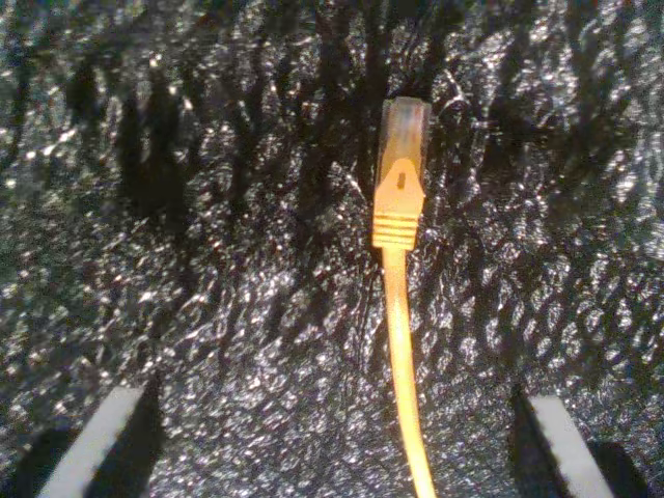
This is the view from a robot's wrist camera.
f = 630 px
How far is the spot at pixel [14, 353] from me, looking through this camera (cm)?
19.0 centimeters
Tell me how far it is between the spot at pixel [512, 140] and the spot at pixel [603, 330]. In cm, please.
7.7 centimeters
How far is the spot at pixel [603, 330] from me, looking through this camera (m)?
0.204 meters
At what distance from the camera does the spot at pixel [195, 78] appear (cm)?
15.9 centimeters
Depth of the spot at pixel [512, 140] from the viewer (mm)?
168 millimeters
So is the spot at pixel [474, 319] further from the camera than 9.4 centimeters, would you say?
Yes
